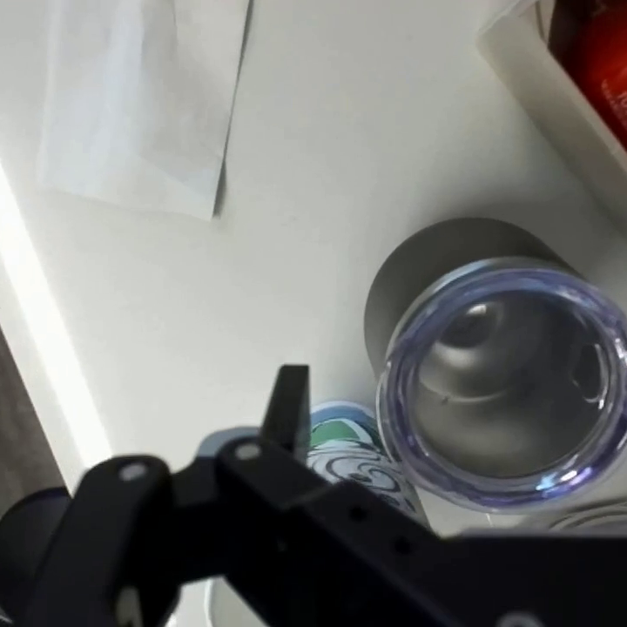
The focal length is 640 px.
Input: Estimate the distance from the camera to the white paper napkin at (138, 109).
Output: ~11.2 inches
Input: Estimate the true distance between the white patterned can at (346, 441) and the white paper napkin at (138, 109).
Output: ~7.0 inches
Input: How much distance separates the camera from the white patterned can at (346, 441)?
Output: ~11.5 inches
